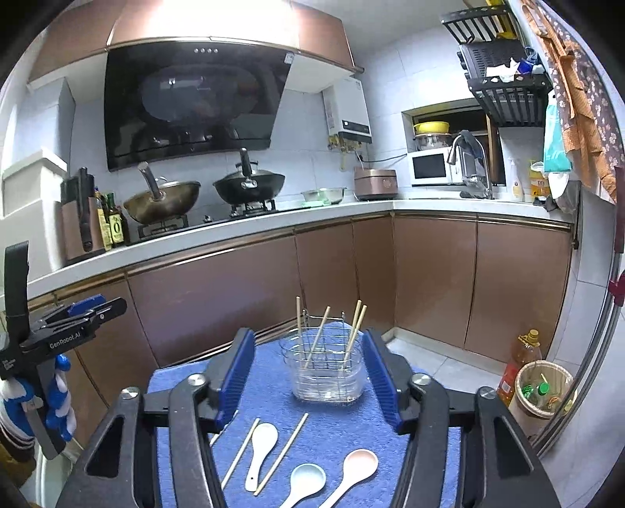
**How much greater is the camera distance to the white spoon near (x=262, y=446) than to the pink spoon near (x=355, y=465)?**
The extra depth of the white spoon near (x=262, y=446) over the pink spoon near (x=355, y=465) is 54 millimetres.

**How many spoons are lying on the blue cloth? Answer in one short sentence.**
There are three spoons on the blue cloth.

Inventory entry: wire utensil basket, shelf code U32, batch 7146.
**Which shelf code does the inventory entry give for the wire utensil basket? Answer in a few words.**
Shelf code U32

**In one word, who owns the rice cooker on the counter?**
Unknown

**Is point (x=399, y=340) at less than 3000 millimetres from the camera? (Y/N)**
Y

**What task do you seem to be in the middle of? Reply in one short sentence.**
Sorting chopsticks and spoons, probably into the wire basket.

